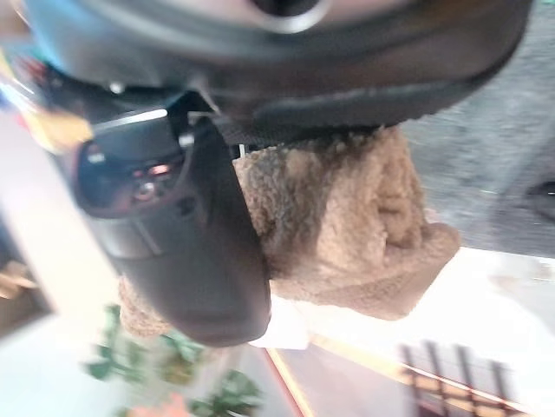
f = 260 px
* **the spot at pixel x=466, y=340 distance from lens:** 66.7 centimeters.
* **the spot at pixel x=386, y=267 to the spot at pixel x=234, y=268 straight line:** 5.2 centimeters.
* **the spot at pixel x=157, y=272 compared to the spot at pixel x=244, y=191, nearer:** The spot at pixel x=157, y=272.
